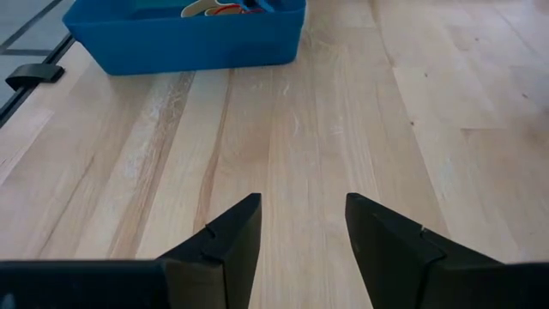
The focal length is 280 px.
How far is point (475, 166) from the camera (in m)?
0.241
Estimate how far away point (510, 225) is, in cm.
20.8
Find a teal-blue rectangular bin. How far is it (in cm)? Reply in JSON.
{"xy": [140, 41], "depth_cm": 29.2}
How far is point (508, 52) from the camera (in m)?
0.340
